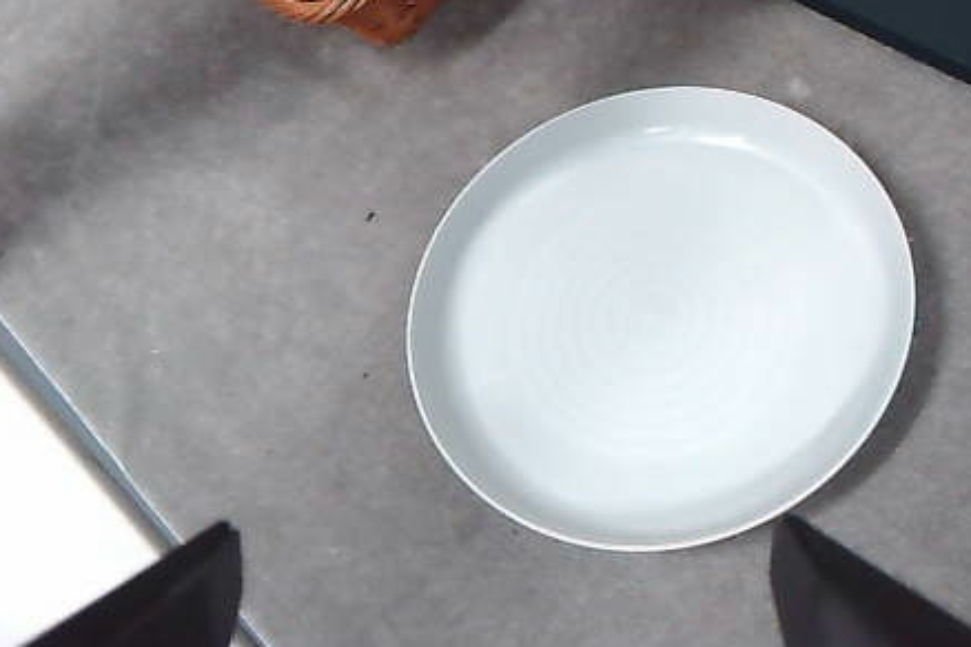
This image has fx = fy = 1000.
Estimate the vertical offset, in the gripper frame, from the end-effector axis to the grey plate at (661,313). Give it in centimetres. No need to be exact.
Go 6 cm down.
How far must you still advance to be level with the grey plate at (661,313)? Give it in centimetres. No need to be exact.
About 25 cm along the axis.
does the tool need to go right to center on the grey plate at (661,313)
yes
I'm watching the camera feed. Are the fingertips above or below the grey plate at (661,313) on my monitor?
The fingertips appear below the grey plate at (661,313) in the shot.
